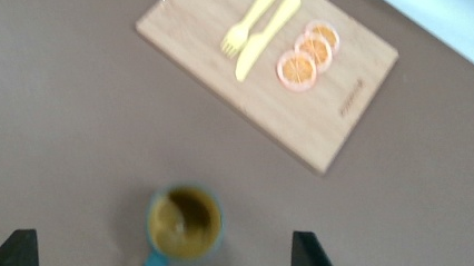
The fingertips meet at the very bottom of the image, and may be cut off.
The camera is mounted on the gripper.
how far ahead of the gripper tips is the cup along its axis
No need to be exact. Answer: 36 centimeters
